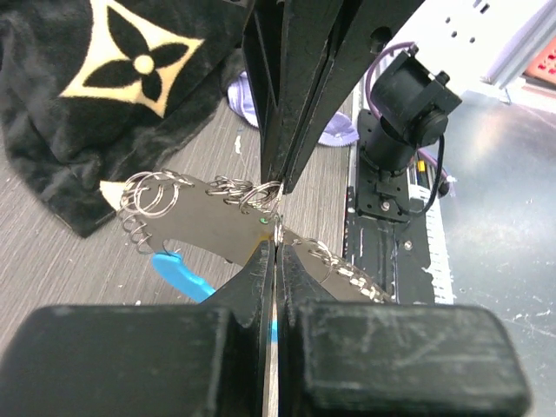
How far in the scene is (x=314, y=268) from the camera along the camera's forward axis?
0.165 m

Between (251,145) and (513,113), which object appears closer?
(251,145)

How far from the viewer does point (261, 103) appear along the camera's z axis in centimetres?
16.7

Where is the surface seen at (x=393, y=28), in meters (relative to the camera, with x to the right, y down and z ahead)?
(0.040, -0.063, 0.117)

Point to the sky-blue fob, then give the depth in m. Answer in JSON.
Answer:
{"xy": [178, 272], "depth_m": 0.217}

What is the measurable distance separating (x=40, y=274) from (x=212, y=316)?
35.5 cm

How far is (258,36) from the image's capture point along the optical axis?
0.522 feet

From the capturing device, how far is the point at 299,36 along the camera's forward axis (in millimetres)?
117

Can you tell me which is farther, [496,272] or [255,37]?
[496,272]

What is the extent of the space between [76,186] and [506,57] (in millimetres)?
745

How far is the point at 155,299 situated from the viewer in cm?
32.0

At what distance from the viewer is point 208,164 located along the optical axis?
0.422 m

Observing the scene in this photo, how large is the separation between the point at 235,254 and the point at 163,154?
269mm

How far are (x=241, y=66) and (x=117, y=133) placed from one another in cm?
19.7

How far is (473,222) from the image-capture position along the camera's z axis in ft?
1.475

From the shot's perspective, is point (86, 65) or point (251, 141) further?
point (251, 141)

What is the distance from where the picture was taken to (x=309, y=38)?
4.63 inches

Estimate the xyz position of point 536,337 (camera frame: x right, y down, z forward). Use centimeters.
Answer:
(28.4, 14.0, 37.0)
